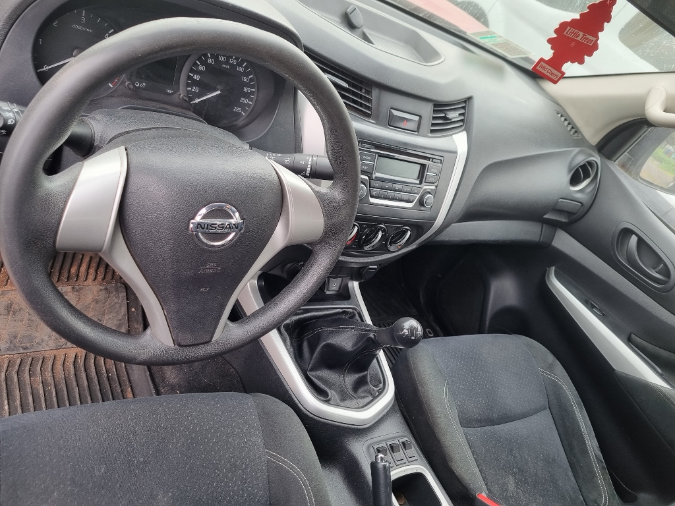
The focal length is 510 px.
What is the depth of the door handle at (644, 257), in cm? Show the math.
Edge pixels: (627, 244), (668, 281)
Real size ≈ 12.4 cm
Size in pixels = √((668 − 627)² + (281 − 244)²) = 55 px
Depth = focal length × real size ÷ size in pixels = 510 × 12.4 ÷ 55 = 115.0 cm
